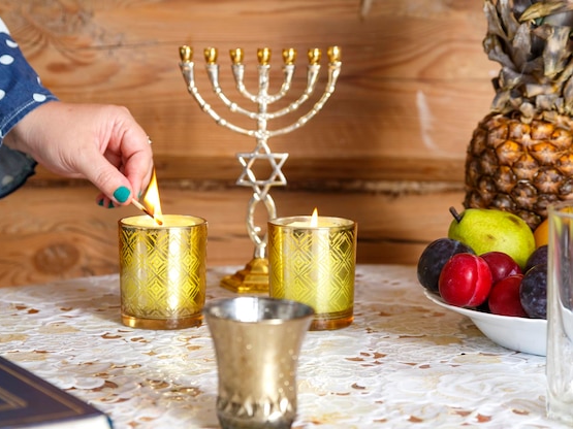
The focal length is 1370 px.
Which one is less deep in the scene, the lit candle at x=162, y=268 or point x=383, y=167?
=> Out of the lit candle at x=162, y=268 and point x=383, y=167, closest to the camera is the lit candle at x=162, y=268.
Is point x=571, y=226 in front of point x=91, y=156, as seen from the camera?
=> Yes
Report the point-to-point distance between the white fruit bowl at x=504, y=328 and the lit candle at x=162, y=268. Round it.
=> The lit candle at x=162, y=268 lies at a distance from the white fruit bowl at x=504, y=328 of about 1 foot.
What is the depth value of the green pear? Round it.
=> The z-distance from the camera to the green pear is 4 feet.
Judging from the image, how far is point x=571, y=226 from the green pear at x=492, y=232? Round it.
=> The estimated distance from the green pear at x=492, y=232 to point x=571, y=226 is 1 foot.
How far into the scene is the white fruit bowl, counting from the camera? Round it.
=> The estimated depth of the white fruit bowl from the camera is 4 feet.
